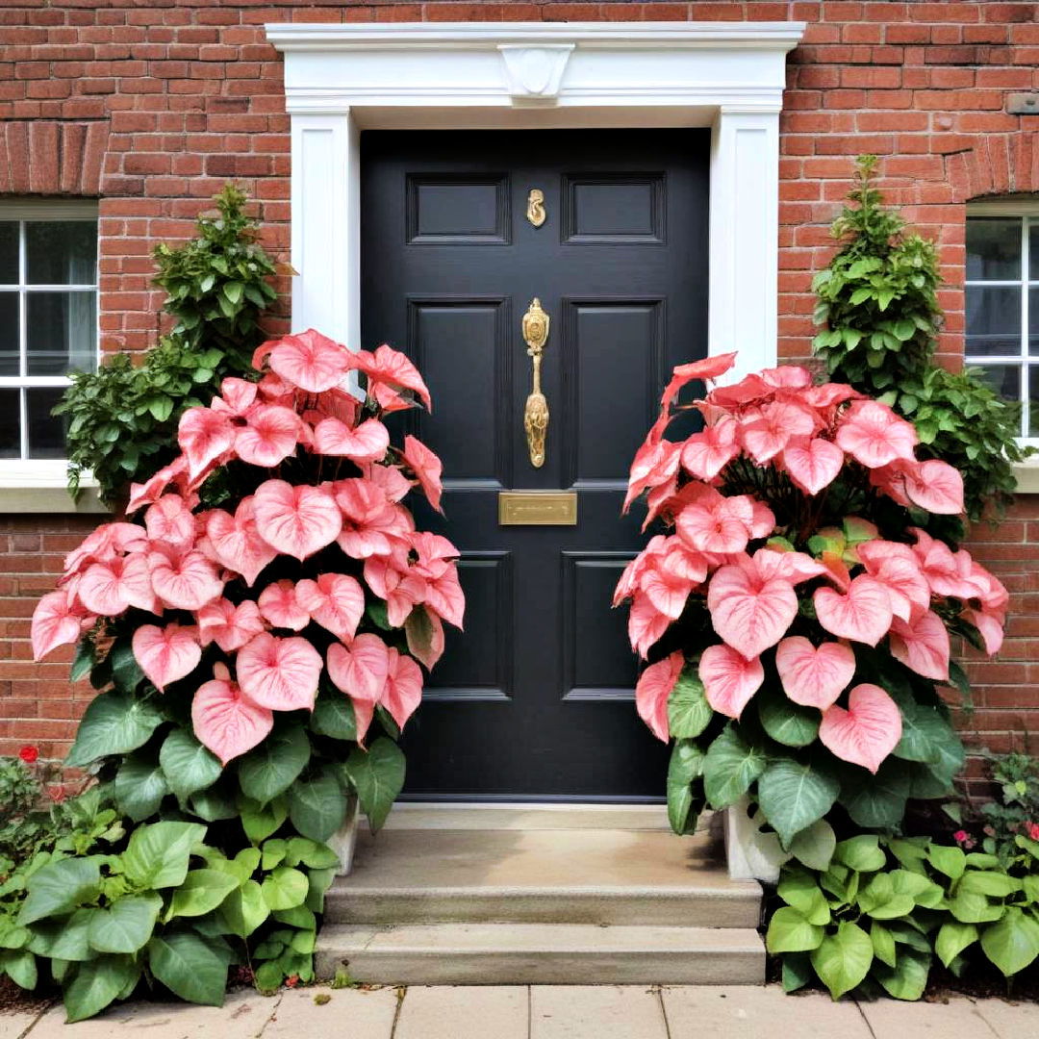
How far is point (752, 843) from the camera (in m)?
3.371
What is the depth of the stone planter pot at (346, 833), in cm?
344.5
